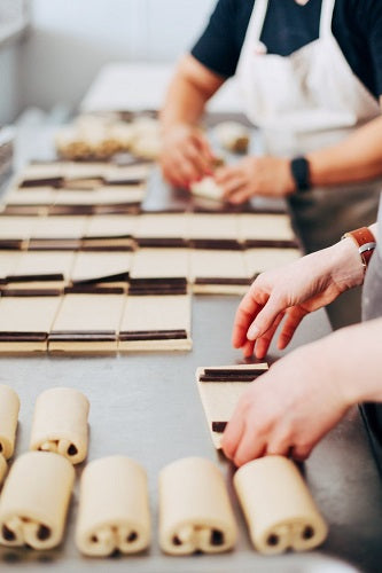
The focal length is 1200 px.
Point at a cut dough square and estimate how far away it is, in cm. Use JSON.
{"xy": [224, 392], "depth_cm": 125.4}
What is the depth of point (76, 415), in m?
1.171
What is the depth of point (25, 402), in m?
1.238
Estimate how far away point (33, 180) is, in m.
1.912
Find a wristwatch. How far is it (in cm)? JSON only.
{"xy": [363, 243], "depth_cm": 132.0}
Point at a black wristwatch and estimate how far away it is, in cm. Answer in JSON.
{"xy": [301, 173], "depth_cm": 185.1}
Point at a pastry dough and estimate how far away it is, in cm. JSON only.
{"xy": [194, 509], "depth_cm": 103.9}
